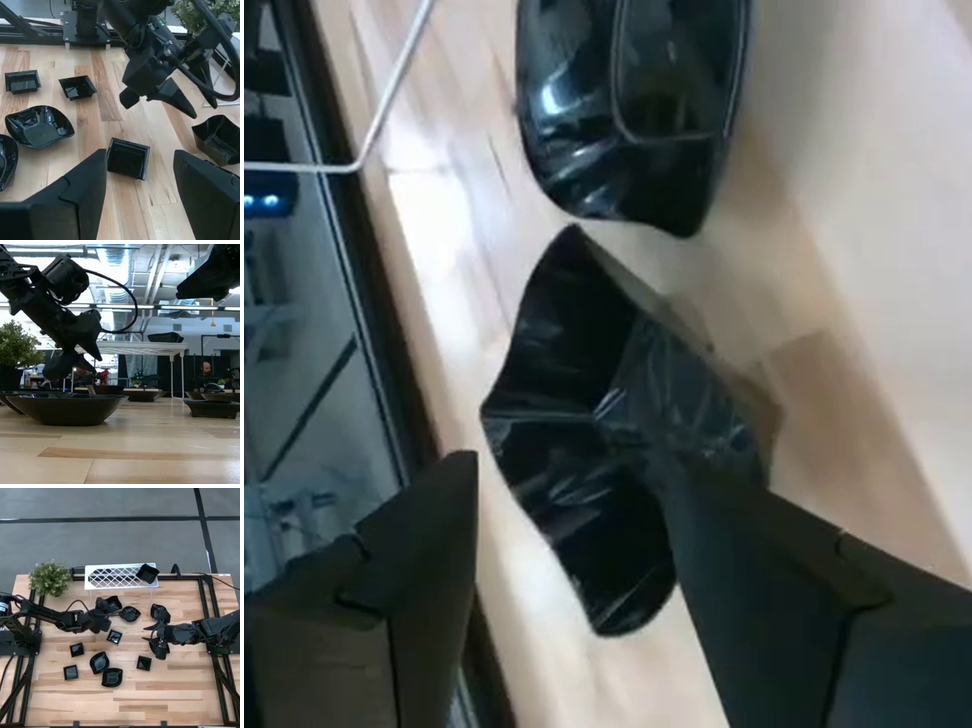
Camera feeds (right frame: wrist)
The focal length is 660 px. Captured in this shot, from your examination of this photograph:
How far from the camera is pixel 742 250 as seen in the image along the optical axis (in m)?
0.174

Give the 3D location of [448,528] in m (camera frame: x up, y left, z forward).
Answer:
(-0.020, 0.019, 0.077)

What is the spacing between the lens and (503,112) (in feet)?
0.807

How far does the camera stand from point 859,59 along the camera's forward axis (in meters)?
0.145

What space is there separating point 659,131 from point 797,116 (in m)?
0.031

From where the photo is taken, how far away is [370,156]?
0.349 metres

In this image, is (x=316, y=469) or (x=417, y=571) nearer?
(x=417, y=571)

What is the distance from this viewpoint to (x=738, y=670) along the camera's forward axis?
3.25 inches

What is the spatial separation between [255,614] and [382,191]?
343 mm

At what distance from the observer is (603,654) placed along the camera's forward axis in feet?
0.796

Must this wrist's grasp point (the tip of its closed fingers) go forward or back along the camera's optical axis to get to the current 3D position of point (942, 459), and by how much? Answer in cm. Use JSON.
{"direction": "forward", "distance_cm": 3.4}

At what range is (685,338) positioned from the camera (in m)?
0.179

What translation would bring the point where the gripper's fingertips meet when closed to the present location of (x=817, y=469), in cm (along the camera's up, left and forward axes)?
(-0.6, -5.5, 5.6)

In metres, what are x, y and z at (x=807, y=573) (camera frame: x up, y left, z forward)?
(-0.021, -0.020, 0.068)

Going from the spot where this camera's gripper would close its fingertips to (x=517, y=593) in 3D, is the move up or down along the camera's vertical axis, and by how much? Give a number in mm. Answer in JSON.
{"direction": "down", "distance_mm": 81}

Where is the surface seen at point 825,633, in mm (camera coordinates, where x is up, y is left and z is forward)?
(-25, -20, 64)

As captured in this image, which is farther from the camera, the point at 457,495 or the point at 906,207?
the point at 906,207

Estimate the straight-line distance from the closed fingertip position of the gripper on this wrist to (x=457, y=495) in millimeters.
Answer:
29

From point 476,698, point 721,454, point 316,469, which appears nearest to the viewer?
point 721,454

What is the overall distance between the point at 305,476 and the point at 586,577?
11.676ft

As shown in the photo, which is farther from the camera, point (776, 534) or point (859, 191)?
point (859, 191)

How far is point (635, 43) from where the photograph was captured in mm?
161

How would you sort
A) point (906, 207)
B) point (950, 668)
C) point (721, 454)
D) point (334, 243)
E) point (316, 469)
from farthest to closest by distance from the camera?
point (316, 469), point (334, 243), point (721, 454), point (906, 207), point (950, 668)

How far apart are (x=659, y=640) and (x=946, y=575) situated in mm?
101

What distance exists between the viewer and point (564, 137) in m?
0.173

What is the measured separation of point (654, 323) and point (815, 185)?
5.2 centimetres

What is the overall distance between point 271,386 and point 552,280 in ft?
12.708
